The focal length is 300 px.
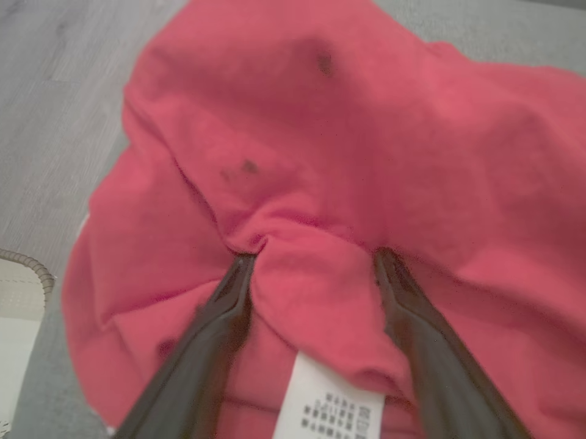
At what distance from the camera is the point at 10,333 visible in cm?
48.9

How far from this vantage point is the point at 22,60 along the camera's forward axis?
67.5 cm

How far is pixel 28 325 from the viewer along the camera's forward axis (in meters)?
0.486

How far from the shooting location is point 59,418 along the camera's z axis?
0.126 metres

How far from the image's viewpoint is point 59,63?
0.678 m

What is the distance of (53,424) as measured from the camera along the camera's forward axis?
12.7 centimetres

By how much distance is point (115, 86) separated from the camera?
2.121 feet

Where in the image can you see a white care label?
(329, 406)
